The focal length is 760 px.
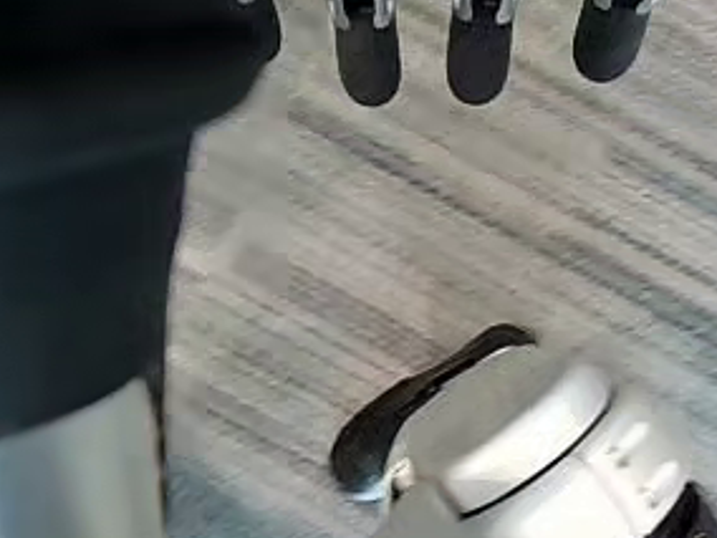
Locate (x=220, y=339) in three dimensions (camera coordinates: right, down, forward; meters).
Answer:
(-0.107, 0.056, 0.613)

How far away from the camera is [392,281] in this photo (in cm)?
59.8

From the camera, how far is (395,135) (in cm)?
59.2

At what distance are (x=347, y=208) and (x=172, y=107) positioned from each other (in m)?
0.537

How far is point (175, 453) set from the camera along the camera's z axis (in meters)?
0.622

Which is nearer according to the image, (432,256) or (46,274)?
(46,274)

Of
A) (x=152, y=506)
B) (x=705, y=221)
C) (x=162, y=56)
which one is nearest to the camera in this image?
(x=162, y=56)

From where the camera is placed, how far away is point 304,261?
604 millimetres

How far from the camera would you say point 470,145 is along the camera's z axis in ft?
1.930

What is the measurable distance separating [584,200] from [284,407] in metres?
0.288

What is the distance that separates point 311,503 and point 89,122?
59.0 centimetres

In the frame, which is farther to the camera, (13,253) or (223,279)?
(223,279)

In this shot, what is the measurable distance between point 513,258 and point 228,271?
224mm

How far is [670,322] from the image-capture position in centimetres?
57.9

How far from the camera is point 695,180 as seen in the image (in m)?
0.574

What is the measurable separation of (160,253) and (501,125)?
542mm

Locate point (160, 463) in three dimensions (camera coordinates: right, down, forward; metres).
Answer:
(-0.021, 0.021, 0.085)

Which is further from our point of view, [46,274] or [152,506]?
[152,506]

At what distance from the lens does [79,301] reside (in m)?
0.067

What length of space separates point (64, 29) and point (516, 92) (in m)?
0.561

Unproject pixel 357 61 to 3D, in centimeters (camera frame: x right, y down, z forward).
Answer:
(0.0, -5.1, 19.0)

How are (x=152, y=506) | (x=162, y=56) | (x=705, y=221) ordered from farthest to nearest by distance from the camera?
(x=705, y=221), (x=152, y=506), (x=162, y=56)

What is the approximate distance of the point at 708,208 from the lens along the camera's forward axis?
574 mm
